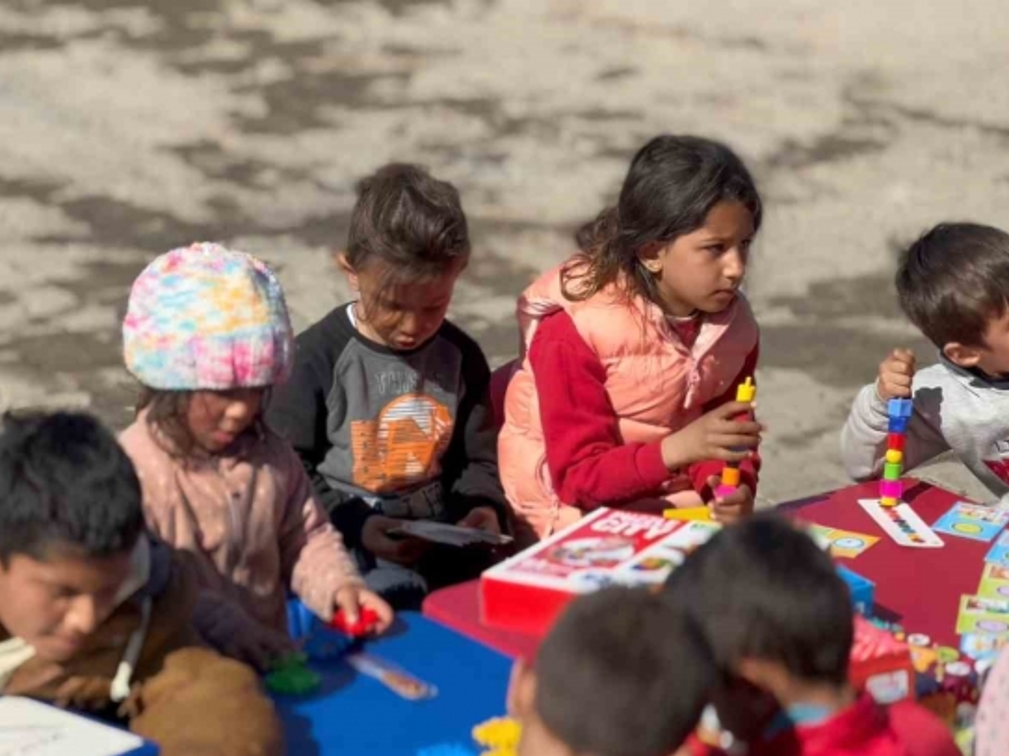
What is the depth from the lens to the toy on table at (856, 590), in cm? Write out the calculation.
Opposite edges: (843, 565), (867, 617)
Physical size across the view: about 9.3 cm
Apparent size = sqrt((867 - 843)^2 + (617 - 565)^2) = 57 px
Focal length: about 1740 px
Depth = focal length * physical size / apparent size = 1740 * 9.3 / 57 = 283.9 cm
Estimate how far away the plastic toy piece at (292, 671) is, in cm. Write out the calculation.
Opposite edges: (263, 677), (320, 677)
Physical size across the view: about 8.9 cm
Apparent size = 320 - 263 = 57 px
Depth = focal length * physical size / apparent size = 1740 * 8.9 / 57 = 271.7 cm
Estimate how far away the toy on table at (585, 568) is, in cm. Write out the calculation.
Opposite edges: (482, 621), (713, 522)
Physical size across the view: about 40.5 cm
Apparent size = sqrt((713 - 482)^2 + (621 - 522)^2) = 251 px
Depth = focal length * physical size / apparent size = 1740 * 40.5 / 251 = 280.8 cm
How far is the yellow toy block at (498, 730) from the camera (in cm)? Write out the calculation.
Opposite edges: (471, 734), (520, 730)
Physical size across the view: about 7.2 cm
Apparent size = sqrt((520 - 471)^2 + (734 - 730)^2) = 49 px
Depth = focal length * physical size / apparent size = 1740 * 7.2 / 49 = 255.7 cm
